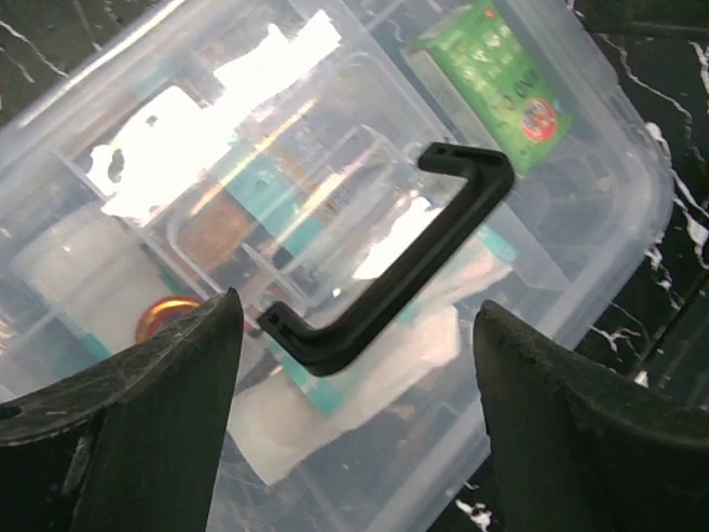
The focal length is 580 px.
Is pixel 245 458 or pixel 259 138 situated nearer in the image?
pixel 259 138

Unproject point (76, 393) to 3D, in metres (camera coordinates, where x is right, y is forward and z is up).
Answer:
(-0.041, 0.087, -0.019)

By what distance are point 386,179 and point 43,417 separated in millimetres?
121

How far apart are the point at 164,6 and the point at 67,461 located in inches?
5.03

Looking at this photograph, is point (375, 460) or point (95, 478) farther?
point (375, 460)

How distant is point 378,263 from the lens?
0.179 m

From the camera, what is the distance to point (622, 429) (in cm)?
6.9

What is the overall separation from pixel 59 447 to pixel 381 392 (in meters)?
0.135

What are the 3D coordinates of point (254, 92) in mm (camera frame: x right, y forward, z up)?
(-28, 162, 49)

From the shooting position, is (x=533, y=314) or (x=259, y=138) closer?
(x=259, y=138)

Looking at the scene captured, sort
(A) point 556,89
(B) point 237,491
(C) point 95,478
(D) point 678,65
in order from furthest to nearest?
(D) point 678,65
(A) point 556,89
(B) point 237,491
(C) point 95,478

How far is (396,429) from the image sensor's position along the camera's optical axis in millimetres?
193

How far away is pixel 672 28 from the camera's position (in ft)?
0.523

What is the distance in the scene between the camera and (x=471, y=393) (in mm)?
201

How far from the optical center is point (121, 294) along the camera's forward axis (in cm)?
15.5

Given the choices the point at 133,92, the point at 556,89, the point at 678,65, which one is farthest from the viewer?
the point at 678,65

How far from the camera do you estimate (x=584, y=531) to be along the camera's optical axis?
7.7cm

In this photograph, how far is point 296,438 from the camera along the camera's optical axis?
0.185 metres

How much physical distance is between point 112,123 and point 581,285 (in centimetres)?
16.2

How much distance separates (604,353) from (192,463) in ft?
1.061

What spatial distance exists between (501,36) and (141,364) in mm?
158

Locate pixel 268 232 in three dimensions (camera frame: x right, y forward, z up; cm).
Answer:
(-2.4, 16.5, 1.0)

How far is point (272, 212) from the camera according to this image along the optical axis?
165 mm
